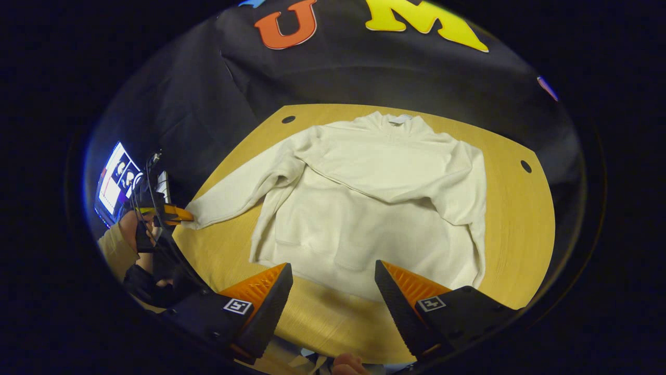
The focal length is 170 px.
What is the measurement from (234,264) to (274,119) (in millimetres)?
625

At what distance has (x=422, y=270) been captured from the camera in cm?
19.4

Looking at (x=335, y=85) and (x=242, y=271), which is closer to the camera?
(x=242, y=271)

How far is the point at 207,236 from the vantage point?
31.5 centimetres

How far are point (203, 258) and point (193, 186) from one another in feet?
2.82

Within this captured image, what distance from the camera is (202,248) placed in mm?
294

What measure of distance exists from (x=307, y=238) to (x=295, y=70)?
0.70 meters

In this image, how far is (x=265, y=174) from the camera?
1.023 ft

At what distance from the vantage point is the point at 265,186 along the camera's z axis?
32.0 cm

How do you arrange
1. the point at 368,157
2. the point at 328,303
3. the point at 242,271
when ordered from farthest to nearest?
1. the point at 368,157
2. the point at 242,271
3. the point at 328,303

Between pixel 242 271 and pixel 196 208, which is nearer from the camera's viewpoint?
pixel 242 271

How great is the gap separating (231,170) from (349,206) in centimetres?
40.7

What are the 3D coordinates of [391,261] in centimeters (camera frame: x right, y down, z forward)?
(8.2, 11.3, 21.0)

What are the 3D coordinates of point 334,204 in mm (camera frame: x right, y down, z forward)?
(1, 25, 274)

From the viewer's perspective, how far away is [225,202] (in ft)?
1.20

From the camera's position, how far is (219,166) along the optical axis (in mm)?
481

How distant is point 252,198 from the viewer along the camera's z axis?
1.072 ft

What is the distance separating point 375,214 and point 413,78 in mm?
504

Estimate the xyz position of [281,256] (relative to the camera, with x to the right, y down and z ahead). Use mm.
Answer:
(-87, 122, 249)

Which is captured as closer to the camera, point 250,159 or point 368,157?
point 368,157

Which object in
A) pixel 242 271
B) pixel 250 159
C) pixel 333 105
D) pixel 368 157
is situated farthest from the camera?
pixel 333 105

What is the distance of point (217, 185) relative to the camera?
412 millimetres

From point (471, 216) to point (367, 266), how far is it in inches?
8.08
